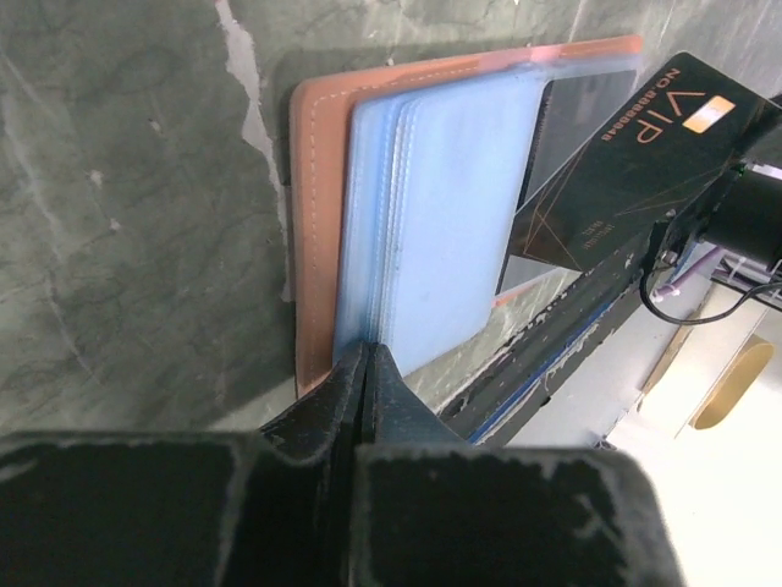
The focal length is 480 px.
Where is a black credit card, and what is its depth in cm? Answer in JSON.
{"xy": [690, 119], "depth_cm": 14.4}
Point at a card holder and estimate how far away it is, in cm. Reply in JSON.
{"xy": [438, 153], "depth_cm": 12.2}
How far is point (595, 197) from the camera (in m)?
0.18
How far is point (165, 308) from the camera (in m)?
0.10
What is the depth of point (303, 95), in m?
0.10
